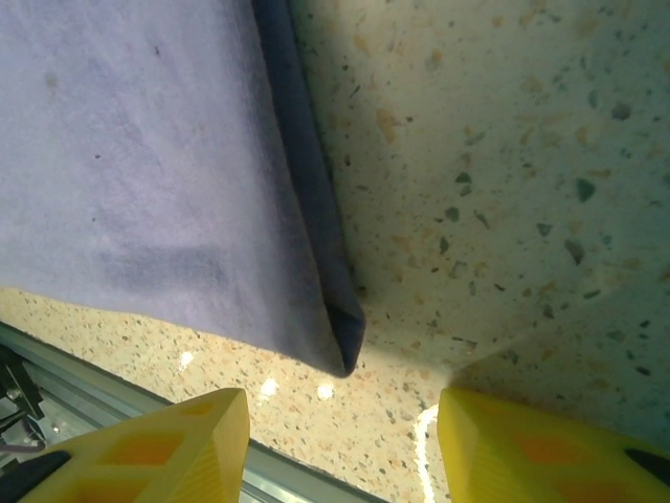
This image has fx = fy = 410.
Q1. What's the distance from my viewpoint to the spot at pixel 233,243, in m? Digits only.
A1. 0.100

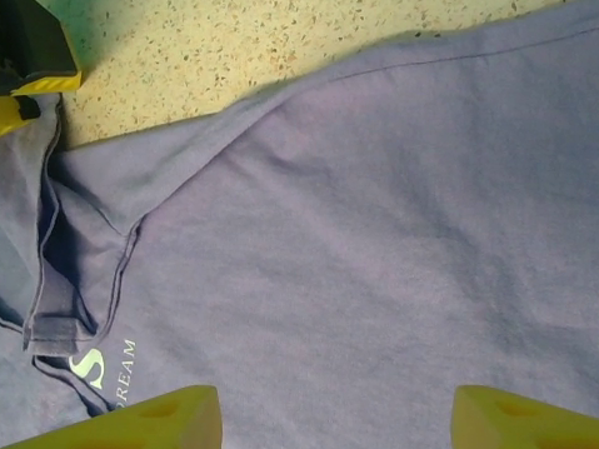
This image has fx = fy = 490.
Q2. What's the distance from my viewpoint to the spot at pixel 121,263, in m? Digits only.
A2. 0.282

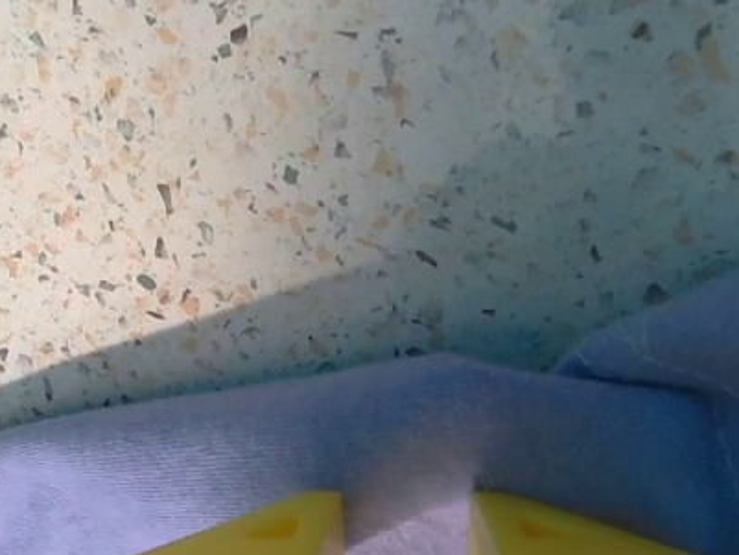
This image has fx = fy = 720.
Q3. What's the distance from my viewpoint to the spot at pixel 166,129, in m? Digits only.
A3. 0.107

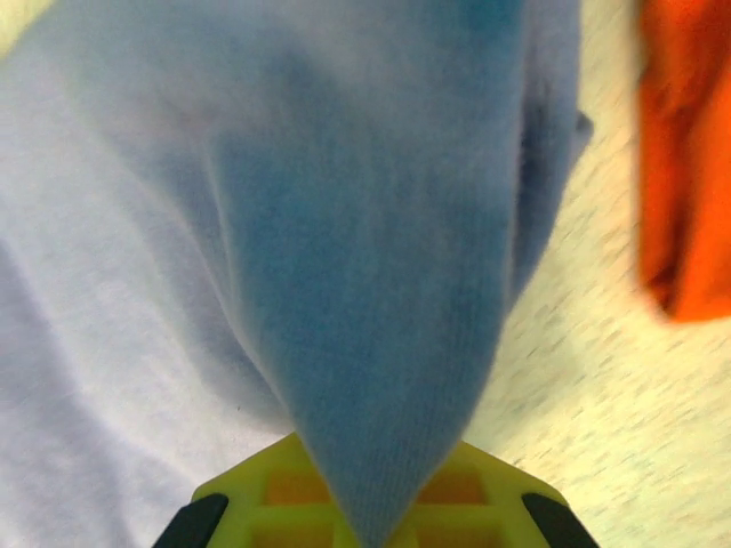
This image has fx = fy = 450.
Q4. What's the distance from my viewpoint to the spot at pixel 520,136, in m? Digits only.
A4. 0.178

